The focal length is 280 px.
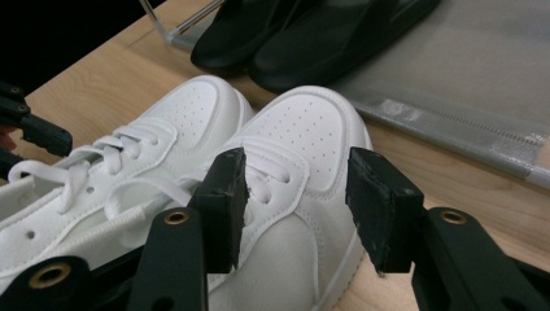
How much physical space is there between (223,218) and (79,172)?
0.13 m

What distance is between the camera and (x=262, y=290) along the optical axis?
11.5cm

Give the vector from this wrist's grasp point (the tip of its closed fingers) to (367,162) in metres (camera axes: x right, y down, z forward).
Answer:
(0.020, -0.004, -0.024)

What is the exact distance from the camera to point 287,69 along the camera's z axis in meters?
0.25

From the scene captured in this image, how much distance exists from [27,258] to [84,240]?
0.06 metres

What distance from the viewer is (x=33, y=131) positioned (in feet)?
0.72

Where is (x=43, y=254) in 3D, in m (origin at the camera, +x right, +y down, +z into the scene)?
(-0.100, 0.043, 0.121)

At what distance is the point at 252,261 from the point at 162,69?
341 mm

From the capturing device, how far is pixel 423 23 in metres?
0.29

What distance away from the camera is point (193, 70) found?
356mm

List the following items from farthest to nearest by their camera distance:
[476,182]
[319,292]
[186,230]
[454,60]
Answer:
1. [454,60]
2. [476,182]
3. [319,292]
4. [186,230]

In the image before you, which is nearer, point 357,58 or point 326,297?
point 326,297

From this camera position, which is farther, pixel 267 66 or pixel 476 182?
pixel 267 66

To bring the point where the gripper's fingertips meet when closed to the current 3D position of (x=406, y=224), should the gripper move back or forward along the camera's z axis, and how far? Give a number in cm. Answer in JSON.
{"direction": "back", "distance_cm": 4.1}

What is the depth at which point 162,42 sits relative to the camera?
0.43 m

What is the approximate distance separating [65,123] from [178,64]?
16.5 centimetres

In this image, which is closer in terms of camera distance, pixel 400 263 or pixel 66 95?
pixel 400 263

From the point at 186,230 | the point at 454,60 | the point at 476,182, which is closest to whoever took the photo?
the point at 186,230

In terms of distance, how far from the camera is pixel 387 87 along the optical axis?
0.25 meters

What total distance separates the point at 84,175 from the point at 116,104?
0.780 ft

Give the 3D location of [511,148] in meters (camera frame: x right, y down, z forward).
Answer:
(0.157, -0.005, 0.185)

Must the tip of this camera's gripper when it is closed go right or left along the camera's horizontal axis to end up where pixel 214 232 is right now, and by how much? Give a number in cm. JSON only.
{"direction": "left", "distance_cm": 2.4}

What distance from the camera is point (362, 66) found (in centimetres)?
27.1

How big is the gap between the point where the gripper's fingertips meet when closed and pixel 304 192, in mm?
30

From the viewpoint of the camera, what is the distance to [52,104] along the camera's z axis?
1.332 ft

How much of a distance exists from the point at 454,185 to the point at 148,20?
1.760 feet

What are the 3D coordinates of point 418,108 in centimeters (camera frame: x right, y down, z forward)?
(11.5, -3.8, 22.5)
